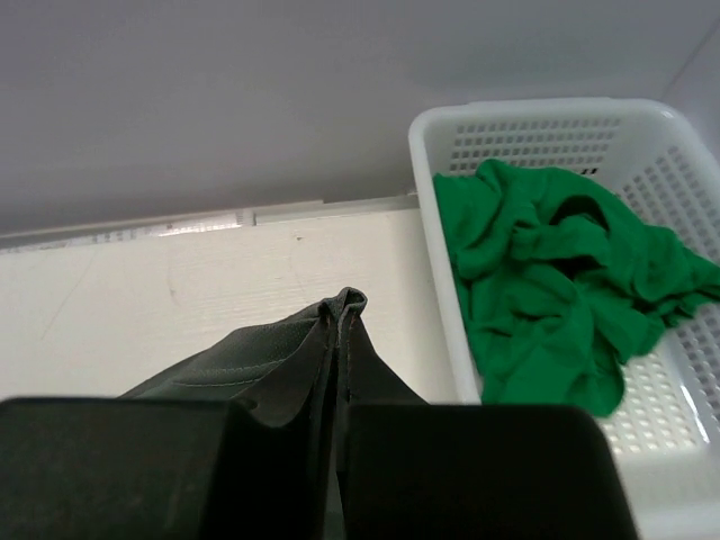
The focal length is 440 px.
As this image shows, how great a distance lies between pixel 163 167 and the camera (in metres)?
0.419

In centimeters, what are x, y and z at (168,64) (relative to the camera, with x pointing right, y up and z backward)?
(-14.5, 16.0, -32.9)

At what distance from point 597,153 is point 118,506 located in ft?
1.689

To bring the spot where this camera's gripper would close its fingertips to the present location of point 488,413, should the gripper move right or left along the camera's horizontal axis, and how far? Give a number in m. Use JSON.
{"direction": "right", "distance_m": 0.016}

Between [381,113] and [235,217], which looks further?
[235,217]

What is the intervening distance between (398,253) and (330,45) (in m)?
0.202

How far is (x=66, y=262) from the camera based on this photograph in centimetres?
43.5

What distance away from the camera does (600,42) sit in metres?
0.371

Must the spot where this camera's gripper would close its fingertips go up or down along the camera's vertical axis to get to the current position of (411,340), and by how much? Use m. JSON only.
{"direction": "down", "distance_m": 0.042}

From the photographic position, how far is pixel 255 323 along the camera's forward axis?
1.347 ft

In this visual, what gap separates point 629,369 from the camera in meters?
0.395

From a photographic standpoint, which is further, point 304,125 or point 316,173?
point 316,173

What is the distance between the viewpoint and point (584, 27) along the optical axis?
1.171 ft

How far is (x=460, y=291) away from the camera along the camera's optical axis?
0.386 m

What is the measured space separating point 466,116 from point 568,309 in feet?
0.638

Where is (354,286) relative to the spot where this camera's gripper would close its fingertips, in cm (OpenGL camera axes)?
(0.1, 0.7, -28.2)

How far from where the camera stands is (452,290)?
320mm

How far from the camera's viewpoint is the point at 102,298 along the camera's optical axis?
418 mm

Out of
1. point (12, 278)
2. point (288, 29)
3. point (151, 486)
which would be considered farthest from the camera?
point (12, 278)

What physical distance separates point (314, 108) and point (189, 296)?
0.691 ft

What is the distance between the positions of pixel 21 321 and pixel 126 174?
0.167 m

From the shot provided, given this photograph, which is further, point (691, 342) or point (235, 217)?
point (235, 217)

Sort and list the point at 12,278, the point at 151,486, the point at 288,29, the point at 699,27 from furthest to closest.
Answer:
the point at 12,278, the point at 699,27, the point at 288,29, the point at 151,486

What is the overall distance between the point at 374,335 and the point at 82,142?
307 mm

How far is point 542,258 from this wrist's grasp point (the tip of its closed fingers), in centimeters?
26.0

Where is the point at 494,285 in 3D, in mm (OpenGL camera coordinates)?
(116, -7, -382)

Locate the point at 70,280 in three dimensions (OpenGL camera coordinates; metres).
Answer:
(-0.283, -0.004, -0.426)
